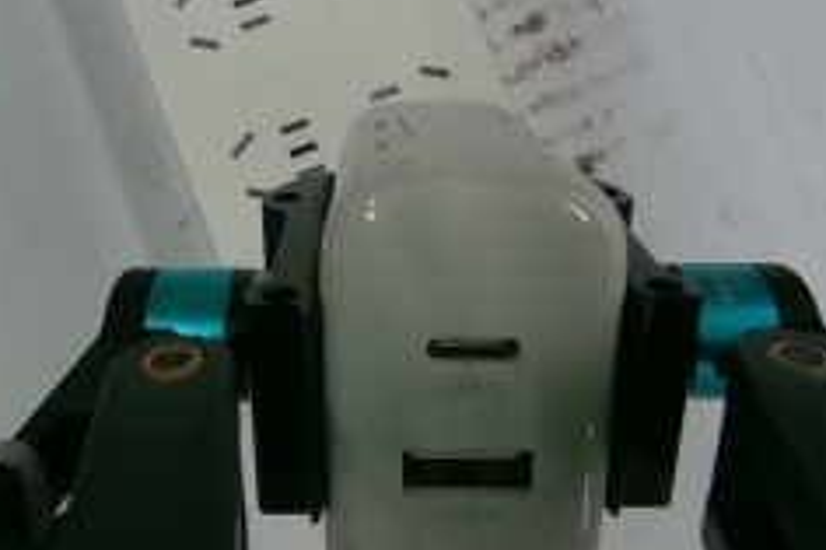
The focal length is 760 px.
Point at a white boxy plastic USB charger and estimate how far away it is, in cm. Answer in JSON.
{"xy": [477, 250], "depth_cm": 7.5}
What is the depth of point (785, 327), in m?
0.082
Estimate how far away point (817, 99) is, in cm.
23.2
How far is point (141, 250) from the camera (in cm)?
22.5
